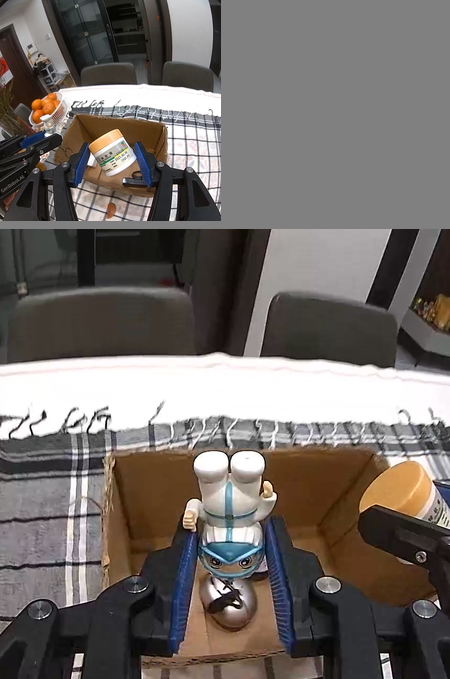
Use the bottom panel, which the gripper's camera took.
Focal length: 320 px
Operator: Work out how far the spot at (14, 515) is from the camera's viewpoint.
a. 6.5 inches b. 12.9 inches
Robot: b. 12.9 inches
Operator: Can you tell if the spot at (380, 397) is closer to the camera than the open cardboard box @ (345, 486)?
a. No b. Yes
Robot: a. No
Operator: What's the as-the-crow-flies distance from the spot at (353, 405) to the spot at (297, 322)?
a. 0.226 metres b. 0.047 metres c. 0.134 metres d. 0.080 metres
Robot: a. 0.226 metres
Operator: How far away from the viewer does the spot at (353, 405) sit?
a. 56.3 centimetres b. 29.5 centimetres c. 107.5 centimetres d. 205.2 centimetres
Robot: a. 56.3 centimetres
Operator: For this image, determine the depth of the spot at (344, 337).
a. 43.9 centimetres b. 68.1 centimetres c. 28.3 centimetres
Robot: b. 68.1 centimetres
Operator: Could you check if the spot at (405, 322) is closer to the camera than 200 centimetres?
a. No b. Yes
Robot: a. No
